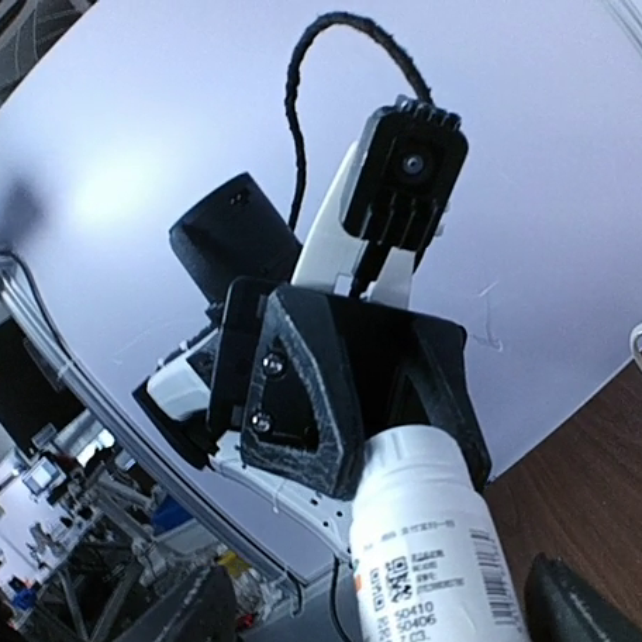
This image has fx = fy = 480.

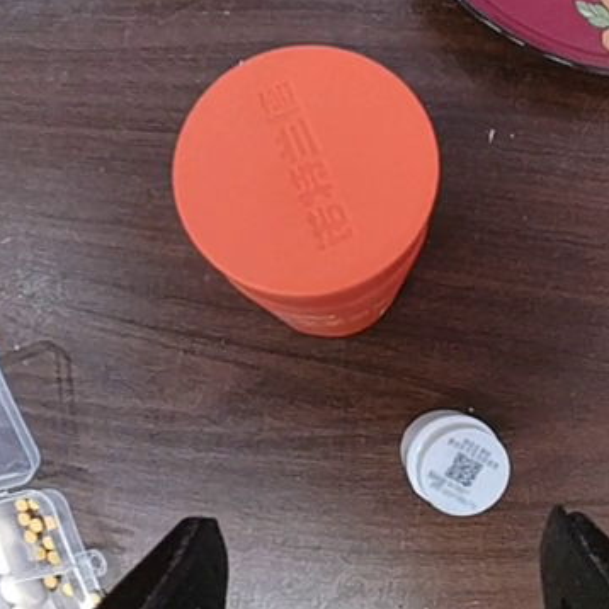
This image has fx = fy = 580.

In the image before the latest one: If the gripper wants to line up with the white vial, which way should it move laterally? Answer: right
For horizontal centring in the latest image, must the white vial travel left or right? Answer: left
